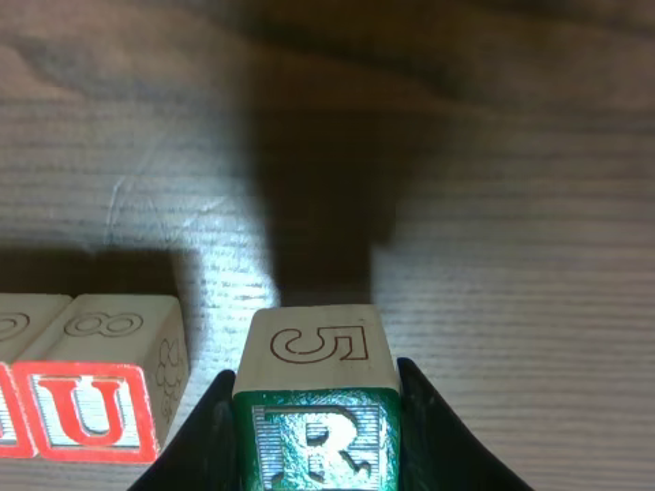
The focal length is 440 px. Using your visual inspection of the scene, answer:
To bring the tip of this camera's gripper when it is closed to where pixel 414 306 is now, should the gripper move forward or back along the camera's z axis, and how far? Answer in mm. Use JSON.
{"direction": "forward", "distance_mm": 31}

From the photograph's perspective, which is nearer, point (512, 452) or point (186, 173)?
point (186, 173)

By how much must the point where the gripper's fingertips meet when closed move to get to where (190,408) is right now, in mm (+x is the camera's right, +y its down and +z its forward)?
(-38, 17, 43)

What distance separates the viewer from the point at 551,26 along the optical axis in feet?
0.33

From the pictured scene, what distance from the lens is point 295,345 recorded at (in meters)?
0.09

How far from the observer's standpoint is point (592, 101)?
0.347 ft

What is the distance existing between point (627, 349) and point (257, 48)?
5.21 inches

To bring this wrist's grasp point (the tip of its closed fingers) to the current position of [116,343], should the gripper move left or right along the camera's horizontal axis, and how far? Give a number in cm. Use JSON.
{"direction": "left", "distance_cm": 4.4}

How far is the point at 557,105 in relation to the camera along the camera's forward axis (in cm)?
10.6

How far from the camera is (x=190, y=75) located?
3.94 inches

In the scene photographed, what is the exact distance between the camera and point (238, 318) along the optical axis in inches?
4.93

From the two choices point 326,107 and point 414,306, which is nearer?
point 326,107

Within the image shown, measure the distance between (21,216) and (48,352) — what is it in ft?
0.13

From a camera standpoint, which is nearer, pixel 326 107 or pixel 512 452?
pixel 326 107

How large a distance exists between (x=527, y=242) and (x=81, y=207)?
0.12 metres

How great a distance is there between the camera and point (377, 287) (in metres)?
0.12

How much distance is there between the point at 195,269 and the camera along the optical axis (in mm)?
119

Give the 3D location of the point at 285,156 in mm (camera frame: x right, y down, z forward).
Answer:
(-10, -22, 108)

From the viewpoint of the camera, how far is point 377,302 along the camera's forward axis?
12.5cm

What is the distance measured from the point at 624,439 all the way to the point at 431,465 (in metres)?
0.12

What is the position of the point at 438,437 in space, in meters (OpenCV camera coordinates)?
(0.016, 0.028, 0.065)

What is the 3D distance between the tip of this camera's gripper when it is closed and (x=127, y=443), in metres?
0.04

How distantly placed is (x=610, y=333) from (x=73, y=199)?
0.15m

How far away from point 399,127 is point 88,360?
89 mm

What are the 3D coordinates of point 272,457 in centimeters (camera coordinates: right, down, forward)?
(-1.0, 3.8, 8.0)
